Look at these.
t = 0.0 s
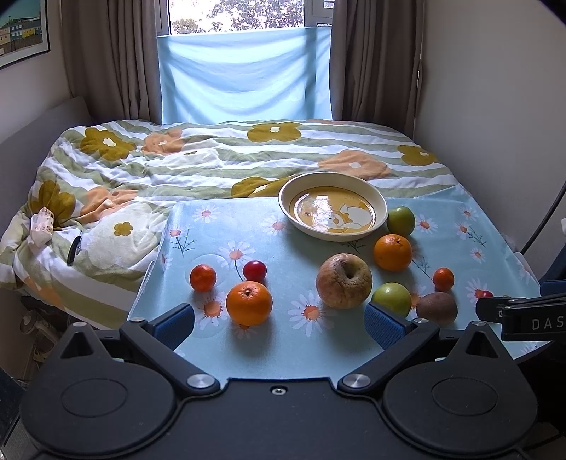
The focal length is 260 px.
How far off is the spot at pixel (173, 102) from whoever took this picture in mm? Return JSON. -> {"estimate_mm": 1491}
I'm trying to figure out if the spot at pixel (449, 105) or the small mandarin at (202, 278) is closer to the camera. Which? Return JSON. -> {"estimate": "small mandarin at (202, 278)"}
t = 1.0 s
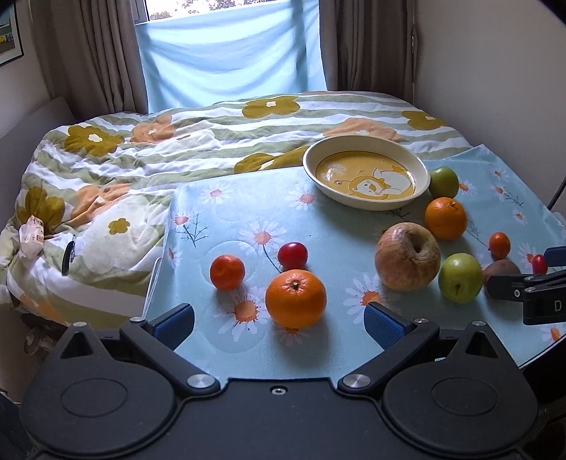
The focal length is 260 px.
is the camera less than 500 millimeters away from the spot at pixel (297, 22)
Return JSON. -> {"estimate": false}
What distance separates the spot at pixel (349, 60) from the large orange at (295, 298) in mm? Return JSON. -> {"estimate_mm": 1576}
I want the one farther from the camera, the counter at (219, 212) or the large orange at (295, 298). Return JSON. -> {"estimate": "counter"}
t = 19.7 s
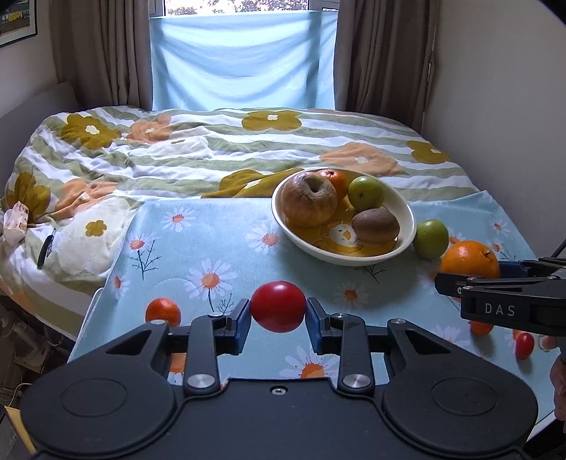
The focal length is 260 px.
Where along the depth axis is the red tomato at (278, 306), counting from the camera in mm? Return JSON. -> {"estimate_mm": 137}
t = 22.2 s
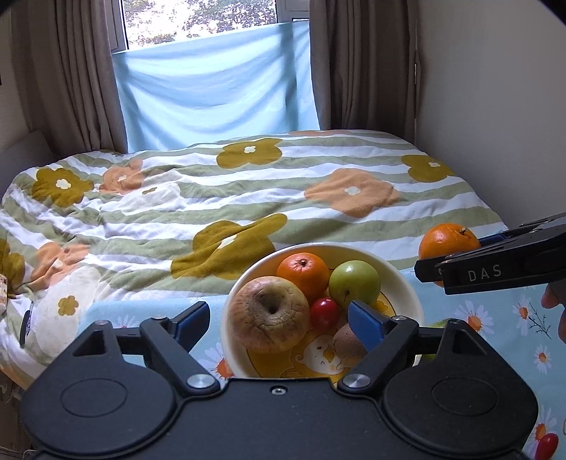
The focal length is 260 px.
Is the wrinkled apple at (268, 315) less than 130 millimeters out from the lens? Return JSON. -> {"estimate": false}
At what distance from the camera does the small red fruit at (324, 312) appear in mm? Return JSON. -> {"estimate_mm": 247}
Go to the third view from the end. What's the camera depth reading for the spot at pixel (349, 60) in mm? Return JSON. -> {"estimate_mm": 1239}
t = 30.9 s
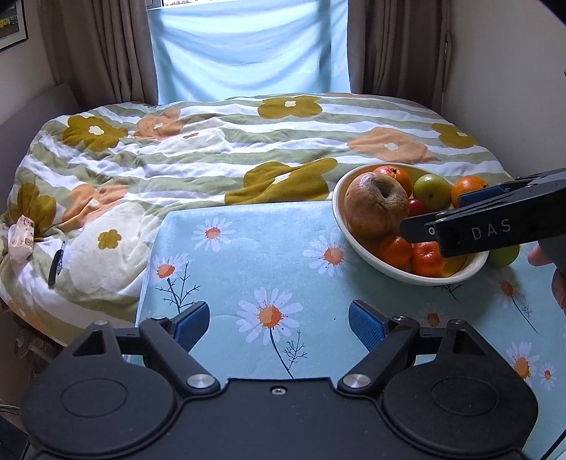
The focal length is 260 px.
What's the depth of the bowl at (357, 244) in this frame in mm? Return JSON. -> {"estimate_mm": 244}
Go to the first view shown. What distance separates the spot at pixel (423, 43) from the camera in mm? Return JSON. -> {"estimate_mm": 1047}
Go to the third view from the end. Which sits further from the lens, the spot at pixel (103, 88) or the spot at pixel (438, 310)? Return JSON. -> {"estimate": "spot at pixel (103, 88)"}
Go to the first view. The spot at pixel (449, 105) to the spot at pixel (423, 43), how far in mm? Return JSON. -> {"estimate_mm": 475}
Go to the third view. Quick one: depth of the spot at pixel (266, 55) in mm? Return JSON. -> {"estimate_mm": 1253}
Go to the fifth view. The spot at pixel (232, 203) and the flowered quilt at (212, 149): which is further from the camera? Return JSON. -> {"estimate": "flowered quilt at (212, 149)"}
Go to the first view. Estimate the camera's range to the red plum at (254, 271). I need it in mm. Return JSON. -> {"estimate_mm": 369}
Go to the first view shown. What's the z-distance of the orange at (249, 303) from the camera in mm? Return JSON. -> {"estimate_mm": 306}
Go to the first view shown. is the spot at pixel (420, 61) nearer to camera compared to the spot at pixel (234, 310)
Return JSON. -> {"estimate": false}
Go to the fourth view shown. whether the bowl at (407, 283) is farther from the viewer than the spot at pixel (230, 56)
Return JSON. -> {"estimate": false}
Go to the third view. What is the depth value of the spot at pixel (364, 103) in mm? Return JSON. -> {"estimate_mm": 1337}
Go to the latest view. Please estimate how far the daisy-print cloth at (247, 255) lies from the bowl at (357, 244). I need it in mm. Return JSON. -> {"estimate_mm": 120}
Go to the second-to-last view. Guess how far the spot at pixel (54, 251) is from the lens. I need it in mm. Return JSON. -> {"estimate_mm": 669}
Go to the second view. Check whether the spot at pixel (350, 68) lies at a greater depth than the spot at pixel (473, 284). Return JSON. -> {"estimate": true}
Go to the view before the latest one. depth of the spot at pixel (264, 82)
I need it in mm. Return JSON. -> {"estimate_mm": 1251}
